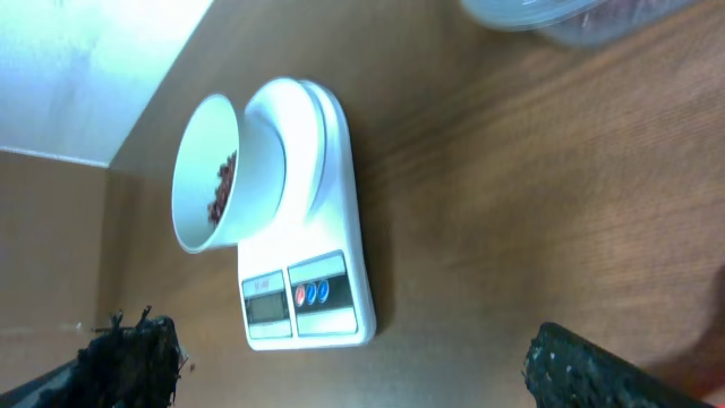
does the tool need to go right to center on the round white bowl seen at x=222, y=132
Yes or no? no
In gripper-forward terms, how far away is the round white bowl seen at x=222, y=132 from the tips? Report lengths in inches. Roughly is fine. 10 inches
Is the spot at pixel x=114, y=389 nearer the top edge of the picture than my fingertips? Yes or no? no
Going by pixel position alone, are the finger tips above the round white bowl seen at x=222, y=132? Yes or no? no
